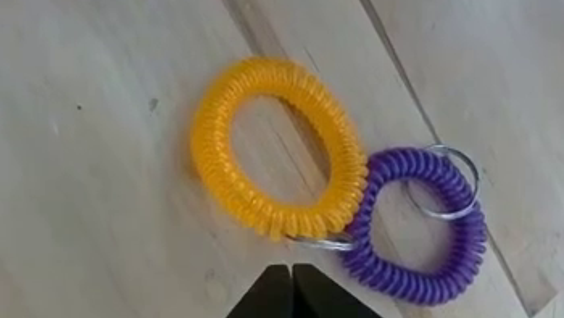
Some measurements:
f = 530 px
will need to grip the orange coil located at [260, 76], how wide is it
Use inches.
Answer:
2.1
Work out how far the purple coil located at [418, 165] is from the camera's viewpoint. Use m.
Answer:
0.167
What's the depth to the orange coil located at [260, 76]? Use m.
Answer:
0.150
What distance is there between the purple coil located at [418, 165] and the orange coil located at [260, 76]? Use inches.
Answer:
2.3
